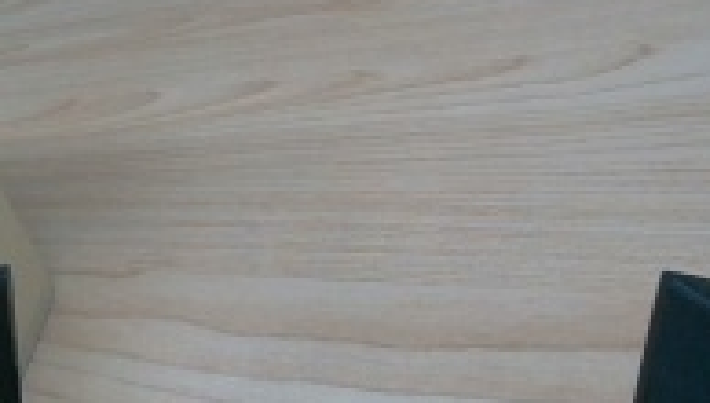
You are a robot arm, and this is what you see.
- The surface at (x=349, y=309) is how far from the camera? Tell me briefly.
- 18.1 cm from the camera.
- The surface at (x=301, y=82) is less than 20 cm from camera, true?
- no
- Guess how far the surface at (x=536, y=130) is from the lens. Answer in a sentence.
- It's about 21.8 cm away.
- Checking: how far is the surface at (x=1, y=71) from the surface at (x=349, y=309)? Tell me briefly.
- Straight line: 26.9 cm.
